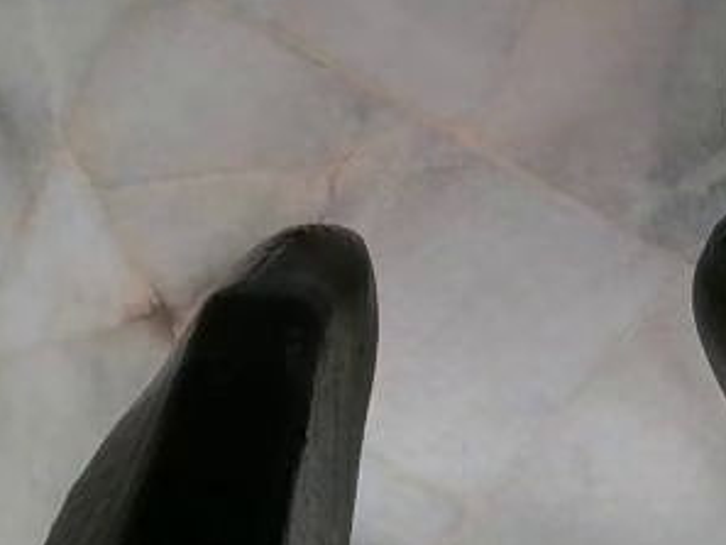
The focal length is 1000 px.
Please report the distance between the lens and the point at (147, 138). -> 72.3cm.
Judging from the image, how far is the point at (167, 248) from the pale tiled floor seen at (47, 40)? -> 17.4cm.
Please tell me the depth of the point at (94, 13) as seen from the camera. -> 71.4cm.
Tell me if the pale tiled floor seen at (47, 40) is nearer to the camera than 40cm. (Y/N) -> N.
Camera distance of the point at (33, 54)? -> 73.4cm.
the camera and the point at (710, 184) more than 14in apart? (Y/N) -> Y.
